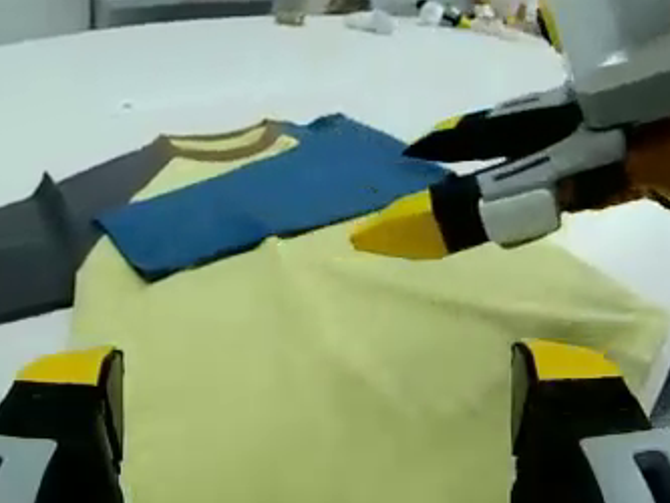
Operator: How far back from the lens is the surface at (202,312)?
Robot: 24.4 cm
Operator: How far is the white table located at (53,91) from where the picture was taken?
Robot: 49.4 cm
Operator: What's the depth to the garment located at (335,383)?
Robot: 22.0 cm
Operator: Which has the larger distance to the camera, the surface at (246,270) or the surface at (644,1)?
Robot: the surface at (246,270)
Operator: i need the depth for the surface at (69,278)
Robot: 24.1 cm
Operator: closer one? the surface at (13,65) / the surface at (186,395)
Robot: the surface at (186,395)
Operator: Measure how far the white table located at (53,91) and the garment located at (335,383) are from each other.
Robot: 57.2 cm
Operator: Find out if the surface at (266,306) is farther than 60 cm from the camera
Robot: no
